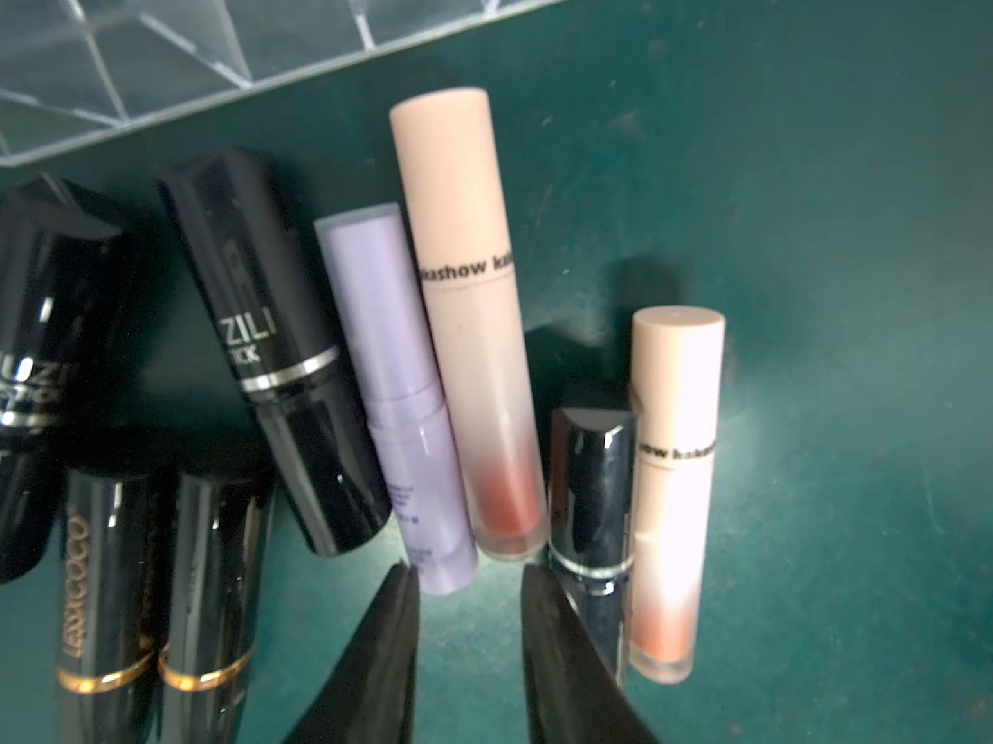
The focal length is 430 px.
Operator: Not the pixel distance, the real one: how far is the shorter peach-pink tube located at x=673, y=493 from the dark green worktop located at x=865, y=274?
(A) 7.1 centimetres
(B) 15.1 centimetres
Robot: (A) 7.1 centimetres
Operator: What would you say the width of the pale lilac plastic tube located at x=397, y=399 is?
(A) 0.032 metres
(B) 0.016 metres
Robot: (B) 0.016 metres
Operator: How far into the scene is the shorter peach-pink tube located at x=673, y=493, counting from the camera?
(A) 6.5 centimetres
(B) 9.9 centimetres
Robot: (B) 9.9 centimetres
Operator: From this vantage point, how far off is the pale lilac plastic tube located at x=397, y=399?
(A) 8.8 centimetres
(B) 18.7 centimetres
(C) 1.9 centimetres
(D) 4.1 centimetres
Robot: (A) 8.8 centimetres
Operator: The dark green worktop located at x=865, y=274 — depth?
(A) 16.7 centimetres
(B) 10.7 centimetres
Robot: (B) 10.7 centimetres
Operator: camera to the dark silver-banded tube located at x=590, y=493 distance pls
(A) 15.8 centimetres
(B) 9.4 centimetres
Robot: (B) 9.4 centimetres
